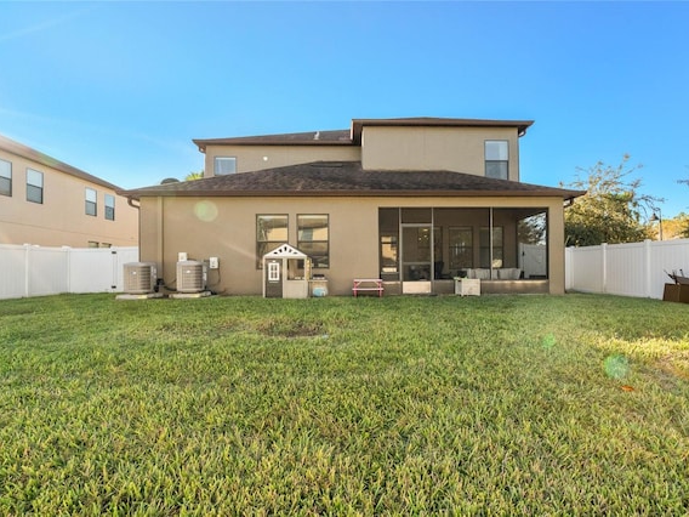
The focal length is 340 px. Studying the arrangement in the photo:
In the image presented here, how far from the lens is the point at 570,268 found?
12529 millimetres

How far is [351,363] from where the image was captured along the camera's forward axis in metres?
3.45

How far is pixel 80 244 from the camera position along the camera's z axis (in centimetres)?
1691

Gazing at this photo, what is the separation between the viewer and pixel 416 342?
13.7 ft

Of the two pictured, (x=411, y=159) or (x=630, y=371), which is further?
(x=411, y=159)

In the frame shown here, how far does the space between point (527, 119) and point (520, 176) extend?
211 centimetres

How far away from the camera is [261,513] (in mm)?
1454

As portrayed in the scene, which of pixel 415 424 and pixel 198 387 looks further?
pixel 198 387

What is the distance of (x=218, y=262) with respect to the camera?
33.3 ft

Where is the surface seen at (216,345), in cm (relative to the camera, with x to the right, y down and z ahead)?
(-155, 105, 426)

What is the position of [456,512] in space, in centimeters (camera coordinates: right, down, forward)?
(48, 107, 143)

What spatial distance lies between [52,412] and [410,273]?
10.8 meters

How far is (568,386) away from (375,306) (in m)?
4.89

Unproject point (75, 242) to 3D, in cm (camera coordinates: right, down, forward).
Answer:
(-1245, -77, 1662)

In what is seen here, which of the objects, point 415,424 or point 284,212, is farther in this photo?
point 284,212

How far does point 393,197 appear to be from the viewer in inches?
395

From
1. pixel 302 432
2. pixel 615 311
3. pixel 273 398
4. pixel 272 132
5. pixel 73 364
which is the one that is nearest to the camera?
pixel 302 432

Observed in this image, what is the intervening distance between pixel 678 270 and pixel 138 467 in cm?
1151

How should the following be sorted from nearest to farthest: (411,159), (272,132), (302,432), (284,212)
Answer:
1. (302,432)
2. (284,212)
3. (411,159)
4. (272,132)

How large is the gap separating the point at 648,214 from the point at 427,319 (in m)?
18.2

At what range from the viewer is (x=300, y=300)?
8678 mm

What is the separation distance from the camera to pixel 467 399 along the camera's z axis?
2530mm

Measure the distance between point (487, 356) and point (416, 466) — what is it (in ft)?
7.11
